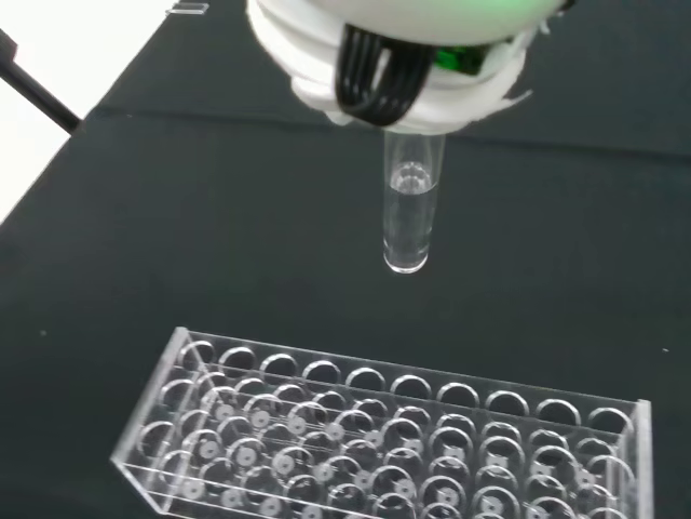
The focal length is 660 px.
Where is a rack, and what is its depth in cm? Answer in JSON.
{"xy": [389, 434], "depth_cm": 39.1}
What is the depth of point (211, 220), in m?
0.53
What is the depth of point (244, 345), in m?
0.42
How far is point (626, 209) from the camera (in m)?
0.50
